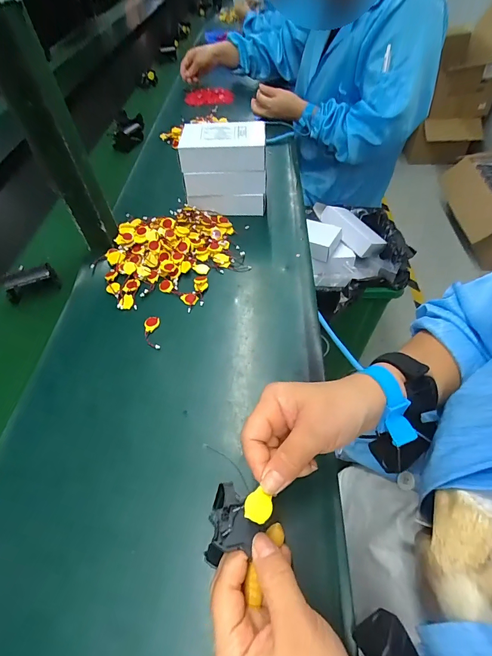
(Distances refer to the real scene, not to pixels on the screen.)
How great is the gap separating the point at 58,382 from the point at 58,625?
22.8cm

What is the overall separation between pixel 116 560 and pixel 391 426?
266 millimetres

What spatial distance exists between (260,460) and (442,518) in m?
0.132

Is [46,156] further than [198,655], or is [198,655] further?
[46,156]

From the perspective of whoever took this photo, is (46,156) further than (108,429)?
Yes

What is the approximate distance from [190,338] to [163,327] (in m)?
0.043

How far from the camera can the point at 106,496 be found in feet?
1.096

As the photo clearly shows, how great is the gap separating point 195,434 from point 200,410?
0.026 m

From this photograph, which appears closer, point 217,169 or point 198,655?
point 198,655

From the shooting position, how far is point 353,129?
2.601 feet

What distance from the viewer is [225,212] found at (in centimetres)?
61.8

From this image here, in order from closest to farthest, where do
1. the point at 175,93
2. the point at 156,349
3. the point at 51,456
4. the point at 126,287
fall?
the point at 51,456
the point at 156,349
the point at 126,287
the point at 175,93

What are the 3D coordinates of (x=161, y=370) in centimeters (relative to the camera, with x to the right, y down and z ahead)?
(-10.3, 5.2, 41.7)

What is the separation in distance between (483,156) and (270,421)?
6.509ft

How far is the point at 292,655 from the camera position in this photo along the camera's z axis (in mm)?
193

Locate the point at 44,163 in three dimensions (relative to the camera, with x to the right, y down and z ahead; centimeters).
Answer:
(-26.6, -21.8, 45.1)

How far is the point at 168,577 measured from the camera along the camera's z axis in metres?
0.299

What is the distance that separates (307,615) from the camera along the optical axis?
8.17 inches

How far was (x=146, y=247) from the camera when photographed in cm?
54.4

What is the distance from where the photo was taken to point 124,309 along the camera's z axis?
482 mm

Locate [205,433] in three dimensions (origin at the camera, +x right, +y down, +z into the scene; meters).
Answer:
(-0.045, 0.115, 0.373)

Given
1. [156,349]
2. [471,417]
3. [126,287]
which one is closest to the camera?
[471,417]

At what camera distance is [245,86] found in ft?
3.796
